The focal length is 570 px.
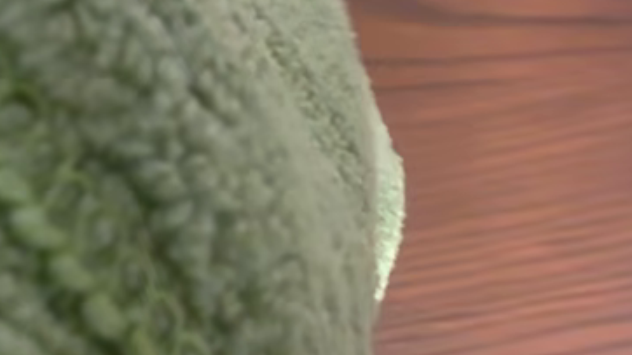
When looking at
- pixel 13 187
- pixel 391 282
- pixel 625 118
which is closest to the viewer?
pixel 13 187

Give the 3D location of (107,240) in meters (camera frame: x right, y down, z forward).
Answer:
(-0.022, 0.007, 0.059)

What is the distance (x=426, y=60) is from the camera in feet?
0.85

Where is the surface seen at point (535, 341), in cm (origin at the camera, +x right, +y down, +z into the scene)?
(9.8, 7.4, 26.9)

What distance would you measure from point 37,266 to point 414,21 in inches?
9.02

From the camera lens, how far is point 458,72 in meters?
0.26

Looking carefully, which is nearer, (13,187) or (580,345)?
(13,187)

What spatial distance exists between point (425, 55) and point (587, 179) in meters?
0.10

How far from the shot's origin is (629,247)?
0.28 m

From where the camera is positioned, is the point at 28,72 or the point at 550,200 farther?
the point at 550,200

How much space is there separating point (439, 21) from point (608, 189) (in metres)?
0.11

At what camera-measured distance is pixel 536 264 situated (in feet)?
0.88

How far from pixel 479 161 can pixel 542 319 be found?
7.7 cm

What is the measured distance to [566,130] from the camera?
0.27 m

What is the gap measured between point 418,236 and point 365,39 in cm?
9.0

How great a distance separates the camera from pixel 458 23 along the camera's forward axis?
0.26 m

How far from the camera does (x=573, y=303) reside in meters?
0.27

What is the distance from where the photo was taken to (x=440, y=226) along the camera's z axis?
0.853 feet

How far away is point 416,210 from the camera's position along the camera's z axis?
0.845 feet

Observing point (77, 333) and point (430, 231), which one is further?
point (430, 231)

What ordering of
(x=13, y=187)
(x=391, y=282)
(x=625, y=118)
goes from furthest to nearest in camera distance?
(x=625, y=118) > (x=391, y=282) > (x=13, y=187)

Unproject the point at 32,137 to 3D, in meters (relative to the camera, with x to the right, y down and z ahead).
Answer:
(-0.029, -0.004, 0.055)

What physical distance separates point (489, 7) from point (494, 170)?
0.242 feet
